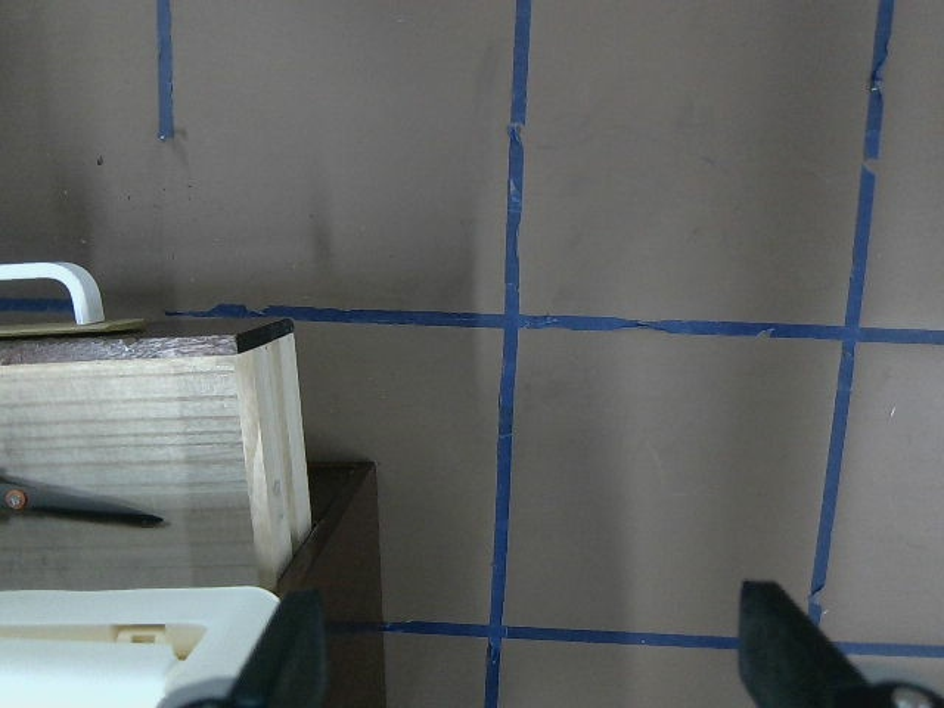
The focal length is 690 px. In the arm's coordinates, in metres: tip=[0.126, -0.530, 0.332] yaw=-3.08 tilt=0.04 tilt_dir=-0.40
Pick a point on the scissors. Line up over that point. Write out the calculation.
Scissors: pixel (24, 497)
Spot straight below the gripper: (510, 390)
Error right in the picture ≈ -0.274 m
Error up in the picture ≈ -0.037 m
Picture right, in the arm's axes = (cos(yaw), sin(yaw)) = (cos(-3.08), sin(-3.08)) = (-0.998, -0.062)
Picture up, in the arm's axes = (-sin(yaw), cos(yaw)) = (0.062, -0.998)
Move = error right × picture right + error up × picture up = -0.274 × (-0.998, -0.062) + (-0.037) × (0.062, -0.998) = (0.271, 0.054) m
New position = tip + move = (0.126, -0.530) + (0.271, 0.054) = (0.397, -0.476) m
Distance to move = √(0.271² + 0.054²) = 0.276 m
Lined up before the move (within 0.02 m)? 0.276 ≥ 0.02, so no
